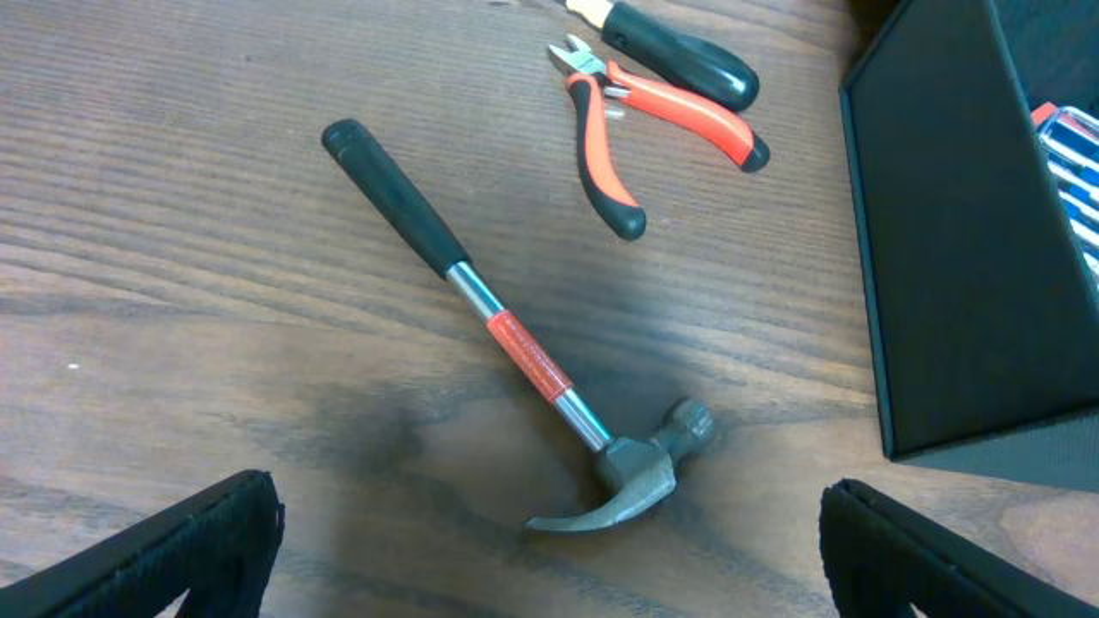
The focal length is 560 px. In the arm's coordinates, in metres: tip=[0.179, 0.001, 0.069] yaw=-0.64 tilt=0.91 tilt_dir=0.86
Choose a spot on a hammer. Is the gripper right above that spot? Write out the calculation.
Hammer: pixel (636, 462)
Where the gripper would land: (525, 538)
Gap right in the image ≈ 0.032 m
Gap up in the image ≈ 0.020 m
Image right, in the arm's axes = (cos(yaw), sin(yaw)) = (cos(-0.64), sin(-0.64)) = (0.802, -0.597)
Image up, in the arm's axes = (-sin(yaw), cos(yaw)) = (0.597, 0.802)
Move = gap right × image right + gap up × image up = 0.032 × (0.802, -0.597) + 0.020 × (0.597, 0.802) = (0.038, -0.003) m
Goal = tip + move = (0.179, 0.001) + (0.038, -0.003) = (0.217, -0.002) m
Length of the move = √(0.038² + (-0.003)²) = 0.038 m
Lined up (within 0.02 m)? 0.038 ≥ 0.02, so no
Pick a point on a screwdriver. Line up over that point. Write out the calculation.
Screwdriver: pixel (696, 66)
Where the gripper would land: (525, 538)
Gap right in the image ≈ 0.068 m
Gap up in the image ≈ 0.190 m
Image right, in the arm's axes = (cos(yaw), sin(yaw)) = (cos(-0.64), sin(-0.64)) = (0.802, -0.597)
Image up, in the arm's axes = (-sin(yaw), cos(yaw)) = (0.597, 0.802)
Move = gap right × image right + gap up × image up = 0.068 × (0.802, -0.597) + 0.190 × (0.597, 0.802) = (0.168, 0.112) m
Goal = tip + move = (0.179, 0.001) + (0.168, 0.112) = (0.347, 0.113) m
Length of the move = √(0.168² + 0.112²) = 0.202 m
Lined up before moving (within 0.02 m)? 0.202 ≥ 0.02, so no
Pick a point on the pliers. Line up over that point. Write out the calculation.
Pliers: pixel (596, 78)
Where the gripper would land: (525, 538)
Gap right in the image ≈ 0.025 m
Gap up in the image ≈ 0.186 m
Image right, in the arm's axes = (cos(yaw), sin(yaw)) = (cos(-0.64), sin(-0.64)) = (0.802, -0.597)
Image up, in the arm's axes = (-sin(yaw), cos(yaw)) = (0.597, 0.802)
Move = gap right × image right + gap up × image up = 0.025 × (0.802, -0.597) + 0.186 × (0.597, 0.802) = (0.131, 0.134) m
Goal = tip + move = (0.179, 0.001) + (0.131, 0.134) = (0.310, 0.135) m
Length of the move = √(0.131² + 0.134²) = 0.187 m
Lined up before moving (within 0.02 m)? 0.187 ≥ 0.02, so no
